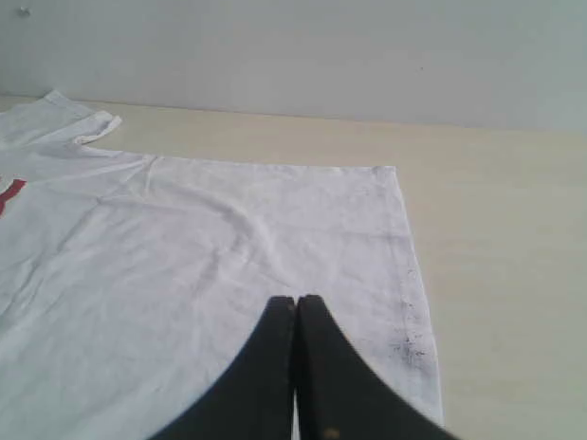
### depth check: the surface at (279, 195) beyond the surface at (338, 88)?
No.

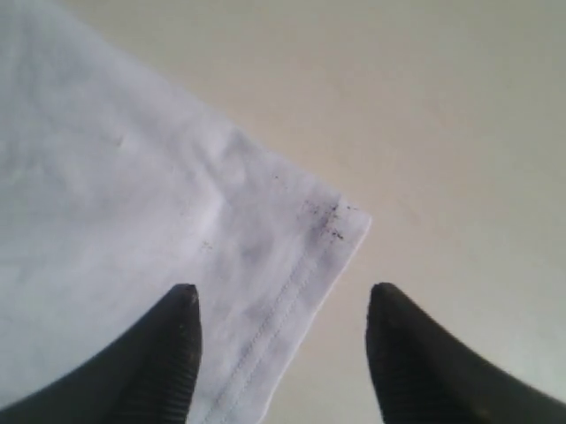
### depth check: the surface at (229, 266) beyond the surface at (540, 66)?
No.

